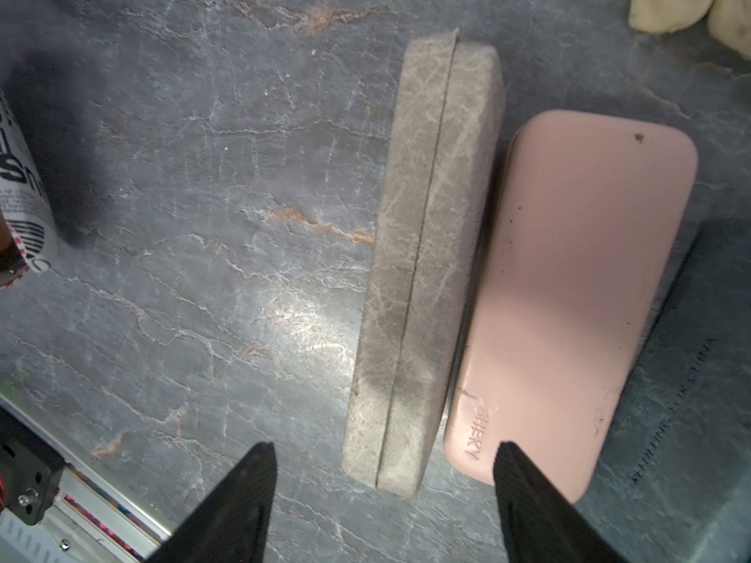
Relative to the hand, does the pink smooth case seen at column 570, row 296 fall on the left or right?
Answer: Easy: right.
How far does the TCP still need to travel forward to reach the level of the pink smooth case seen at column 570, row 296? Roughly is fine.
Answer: The pink smooth case seen at column 570, row 296 is 6 cm ahead.
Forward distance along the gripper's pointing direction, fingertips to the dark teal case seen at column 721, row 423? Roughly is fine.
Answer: Estimated 2 cm.
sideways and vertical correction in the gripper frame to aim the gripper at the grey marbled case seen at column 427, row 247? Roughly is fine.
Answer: To center the grey marbled case seen at column 427, row 247 on the tool axis, the gripper moves 2 cm right and 5 cm up.
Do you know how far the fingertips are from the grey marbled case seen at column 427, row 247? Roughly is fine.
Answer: 7 cm away.
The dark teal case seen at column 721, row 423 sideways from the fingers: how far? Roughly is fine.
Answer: Should be 12 cm right.
